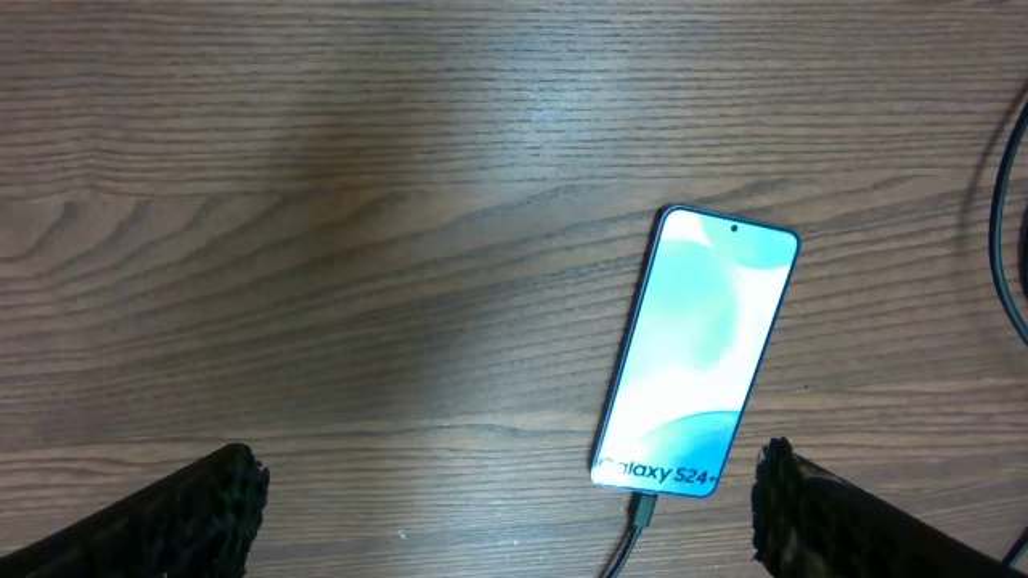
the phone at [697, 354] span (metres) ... 0.158
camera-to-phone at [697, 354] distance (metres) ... 0.274
